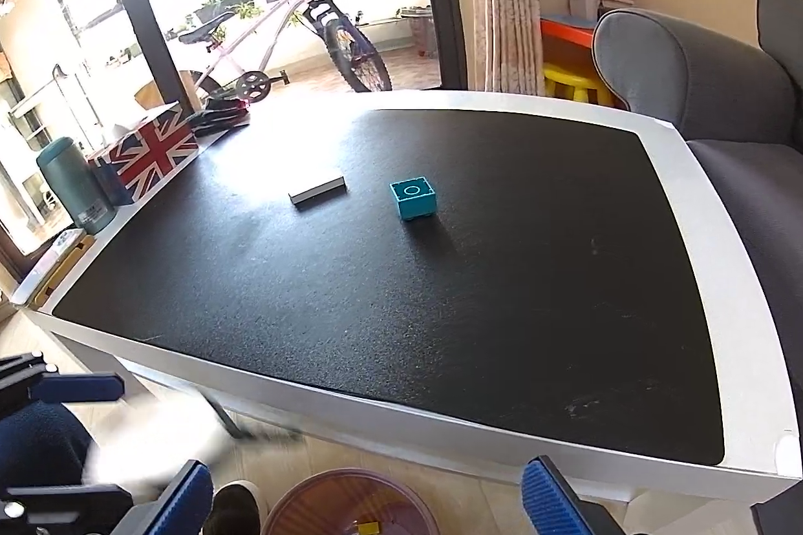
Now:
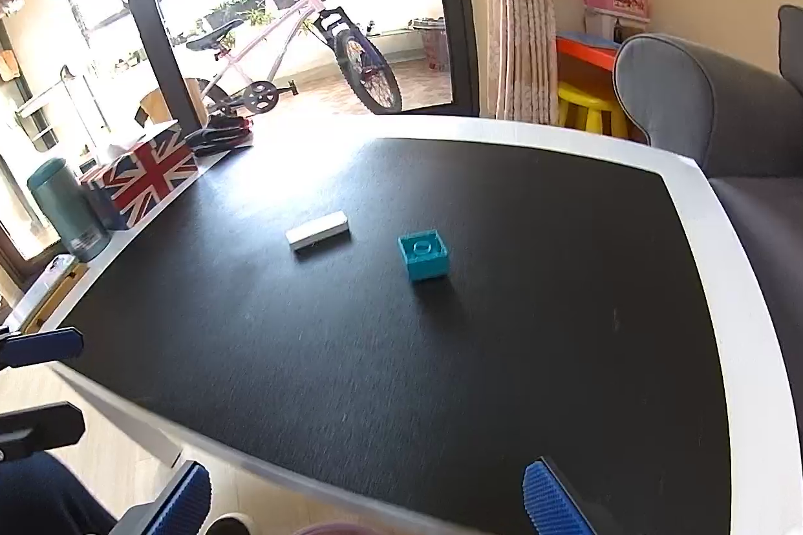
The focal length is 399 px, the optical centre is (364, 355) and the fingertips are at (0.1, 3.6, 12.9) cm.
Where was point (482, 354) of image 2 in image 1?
[471, 275]
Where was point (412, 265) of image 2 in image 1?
[402, 204]
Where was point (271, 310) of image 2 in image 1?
[274, 254]
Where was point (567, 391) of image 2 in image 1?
[553, 309]
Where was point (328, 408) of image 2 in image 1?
[331, 326]
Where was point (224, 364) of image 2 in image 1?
[230, 302]
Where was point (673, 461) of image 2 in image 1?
[659, 375]
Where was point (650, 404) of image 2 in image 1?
[632, 325]
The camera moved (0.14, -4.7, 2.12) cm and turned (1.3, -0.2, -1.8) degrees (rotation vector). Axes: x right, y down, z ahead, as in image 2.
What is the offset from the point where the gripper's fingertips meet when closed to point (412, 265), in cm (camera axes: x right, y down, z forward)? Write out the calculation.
In image 1: (402, 204)
Lens distortion: too large to triangulate
Estimated depth: about 28.3 cm
Right of the camera: about 3.5 cm
Down from the camera: about -6.5 cm
Offset = (right, down, depth) - fingertips = (3.5, -6.5, 28.3) - (0.1, 3.6, 12.9) = (3.4, -10.1, 15.4) cm
If I closed now, would that point be between the fingertips? no
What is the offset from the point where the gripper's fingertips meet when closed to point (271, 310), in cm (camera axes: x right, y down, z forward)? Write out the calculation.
In image 1: (274, 254)
Lens distortion: too large to triangulate
Estimated depth: about 31.0 cm
Right of the camera: about -7.4 cm
Down from the camera: about -3.6 cm
Offset = (right, down, depth) - fingertips = (-7.4, -3.6, 31.0) - (0.1, 3.6, 12.9) = (-7.5, -7.2, 18.1) cm
If I closed now, would that point be between the fingertips? no
